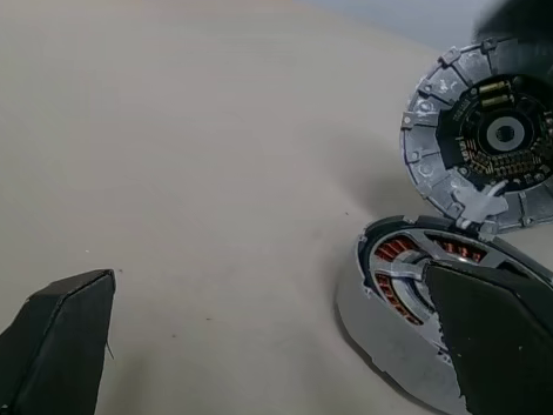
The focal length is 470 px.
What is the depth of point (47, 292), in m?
0.083
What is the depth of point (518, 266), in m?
0.161
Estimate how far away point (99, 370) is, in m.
0.092
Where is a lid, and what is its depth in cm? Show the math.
Location: (497, 145)
Endpoints: (496, 39), (496, 233)
Apparent size = 233 - 39 = 194 px
True size: about 6.9 cm
Depth = focal length * true size / apparent size = 470 * 6.9 / 194 = 16.7 cm
